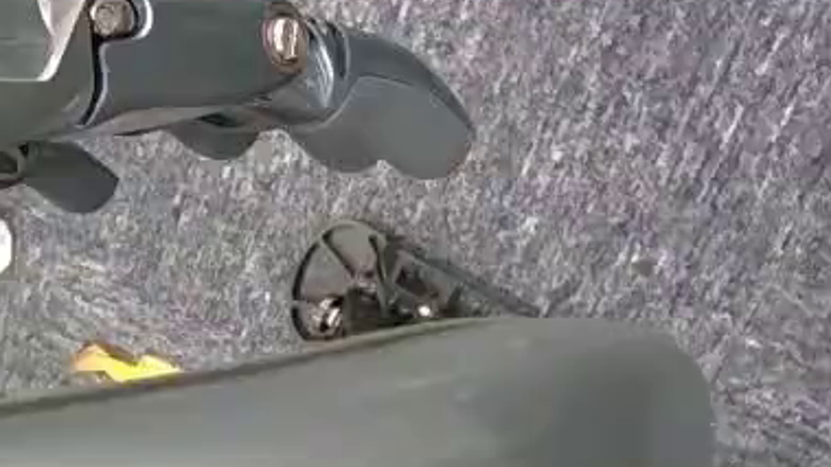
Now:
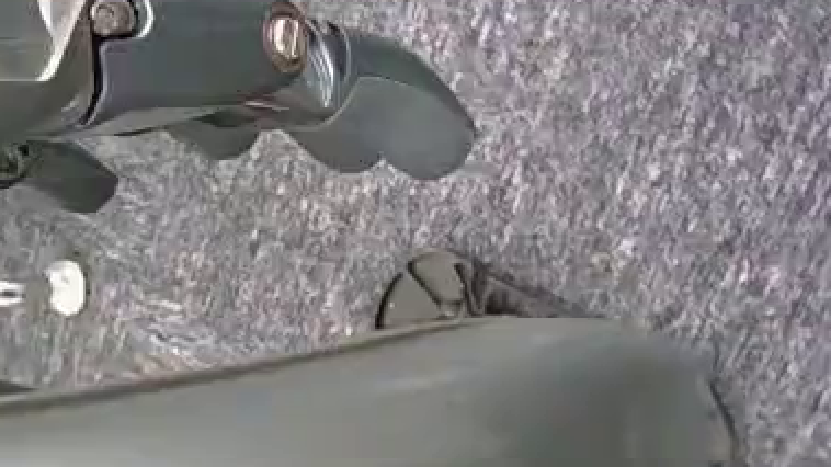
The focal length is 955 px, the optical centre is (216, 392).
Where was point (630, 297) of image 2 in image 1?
[531, 272]
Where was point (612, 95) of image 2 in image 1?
[521, 78]
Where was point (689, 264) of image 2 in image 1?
[586, 243]
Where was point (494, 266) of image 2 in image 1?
[406, 239]
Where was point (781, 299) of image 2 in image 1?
[668, 280]
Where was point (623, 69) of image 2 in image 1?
[532, 53]
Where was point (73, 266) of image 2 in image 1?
[0, 225]
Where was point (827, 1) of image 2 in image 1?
out of view
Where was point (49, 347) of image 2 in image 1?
out of view
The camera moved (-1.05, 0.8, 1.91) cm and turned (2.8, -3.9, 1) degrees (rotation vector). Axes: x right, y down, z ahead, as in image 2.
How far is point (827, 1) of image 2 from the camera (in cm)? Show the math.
In image 1: out of view, so can't triangulate
Estimated depth: about 50.2 cm
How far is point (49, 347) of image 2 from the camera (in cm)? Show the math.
In image 1: out of view, so can't triangulate
Estimated depth: about 89.2 cm
